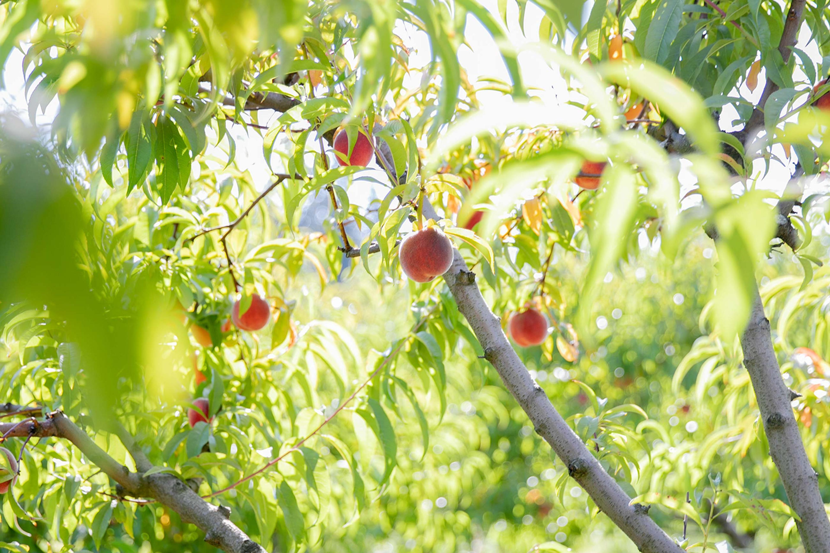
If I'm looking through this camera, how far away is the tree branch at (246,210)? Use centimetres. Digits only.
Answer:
133
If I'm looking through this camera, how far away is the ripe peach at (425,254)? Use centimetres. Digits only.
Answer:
113
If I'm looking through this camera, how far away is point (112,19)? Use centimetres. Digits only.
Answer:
60
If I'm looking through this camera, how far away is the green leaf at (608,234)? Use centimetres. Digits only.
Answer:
61
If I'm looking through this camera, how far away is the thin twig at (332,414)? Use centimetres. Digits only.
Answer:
135
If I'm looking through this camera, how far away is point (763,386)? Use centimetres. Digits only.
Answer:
124
